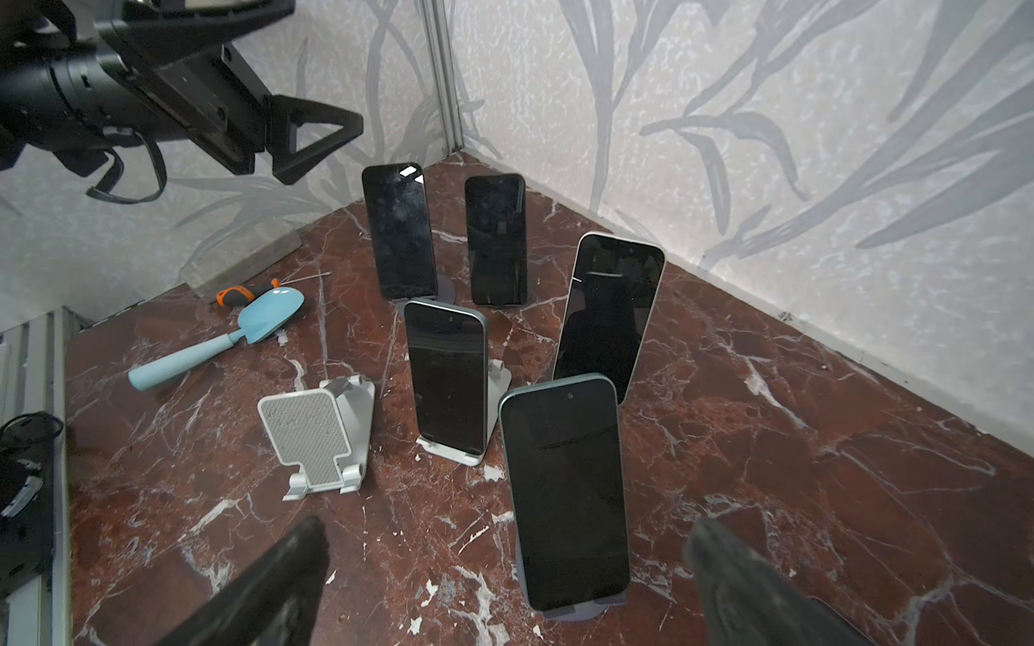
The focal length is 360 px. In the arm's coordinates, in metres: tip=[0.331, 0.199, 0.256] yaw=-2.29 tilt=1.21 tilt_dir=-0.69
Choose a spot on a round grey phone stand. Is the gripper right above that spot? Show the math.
Round grey phone stand: pixel (565, 613)
Where the gripper would land: (524, 633)
Error right in the image ~ 0.029 m
Error up in the image ~ 0.005 m
Image right, in the arm's axes = (cos(yaw), sin(yaw)) = (cos(-2.29), sin(-2.29)) = (-0.659, -0.752)
Image up, in the arm's axes = (-sin(yaw), cos(yaw)) = (0.752, -0.659)
Move = error right * image right + error up * image up = 0.029 * (-0.659, -0.752) + 0.005 * (0.752, -0.659) = (-0.015, -0.025) m
New position = tip + move = (0.331, 0.199) + (-0.015, -0.025) = (0.316, 0.174) m
Distance to move = sqrt((-0.015)**2 + (-0.025)**2) = 0.029 m
Lined up (within 0.02 m)? 0.029 >= 0.02, so no
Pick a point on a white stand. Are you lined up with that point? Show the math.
White stand: pixel (501, 375)
Where the gripper would land: (524, 633)
Error right in the image ~ -0.016 m
Error up in the image ~ 0.214 m
Image right, in the arm's axes = (cos(yaw), sin(yaw)) = (cos(-2.29), sin(-2.29)) = (-0.659, -0.752)
Image up, in the arm's axes = (-sin(yaw), cos(yaw)) = (0.752, -0.659)
Move = error right * image right + error up * image up = -0.016 * (-0.659, -0.752) + 0.214 * (0.752, -0.659) = (0.171, -0.129) m
New position = tip + move = (0.331, 0.199) + (0.171, -0.129) = (0.502, 0.070) m
Distance to move = sqrt(0.171**2 + (-0.129)**2) = 0.214 m
Lined up (within 0.02 m)? 0.214 >= 0.02, so no
